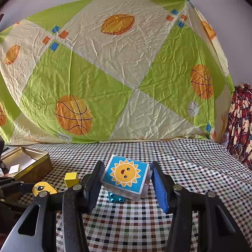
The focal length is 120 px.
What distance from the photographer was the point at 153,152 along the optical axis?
1.250ft

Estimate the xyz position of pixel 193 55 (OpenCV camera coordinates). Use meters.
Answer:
(0.296, -0.316, 0.396)

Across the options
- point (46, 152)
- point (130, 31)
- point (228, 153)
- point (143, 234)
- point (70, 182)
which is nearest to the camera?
point (143, 234)

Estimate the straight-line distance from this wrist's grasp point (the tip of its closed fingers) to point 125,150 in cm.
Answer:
28.6

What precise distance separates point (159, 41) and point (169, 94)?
230 millimetres

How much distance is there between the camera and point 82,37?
354mm

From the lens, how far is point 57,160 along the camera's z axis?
1.127 ft

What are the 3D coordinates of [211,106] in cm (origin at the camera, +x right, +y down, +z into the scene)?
(38.1, -9.7, 43.2)

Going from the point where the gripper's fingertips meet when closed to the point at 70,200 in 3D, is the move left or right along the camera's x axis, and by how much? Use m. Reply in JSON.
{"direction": "left", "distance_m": 0.036}

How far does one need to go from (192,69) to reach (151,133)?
1.093 feet

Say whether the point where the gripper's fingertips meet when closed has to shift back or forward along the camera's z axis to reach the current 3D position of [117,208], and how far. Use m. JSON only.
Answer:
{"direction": "forward", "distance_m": 0.050}

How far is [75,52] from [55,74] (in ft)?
0.383

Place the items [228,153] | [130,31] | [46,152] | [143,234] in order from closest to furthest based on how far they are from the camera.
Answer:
[143,234], [46,152], [228,153], [130,31]

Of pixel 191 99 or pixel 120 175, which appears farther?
pixel 191 99

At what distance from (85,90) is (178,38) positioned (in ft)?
1.492

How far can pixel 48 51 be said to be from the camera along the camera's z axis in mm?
348

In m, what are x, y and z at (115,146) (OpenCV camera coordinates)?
(-0.042, 0.079, 0.449)

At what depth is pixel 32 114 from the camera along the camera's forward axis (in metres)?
0.412

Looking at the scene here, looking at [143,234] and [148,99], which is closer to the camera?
[143,234]

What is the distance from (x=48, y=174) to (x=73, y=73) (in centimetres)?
35.4

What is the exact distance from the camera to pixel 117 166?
105mm

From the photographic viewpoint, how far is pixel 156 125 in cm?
45.3

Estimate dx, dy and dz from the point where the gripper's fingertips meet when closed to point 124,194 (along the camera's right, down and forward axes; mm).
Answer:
(-3, 16, -34)

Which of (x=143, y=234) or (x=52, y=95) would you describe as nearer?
(x=143, y=234)

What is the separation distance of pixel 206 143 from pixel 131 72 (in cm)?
39.2

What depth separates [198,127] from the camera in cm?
45.7

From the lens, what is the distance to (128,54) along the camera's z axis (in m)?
0.388
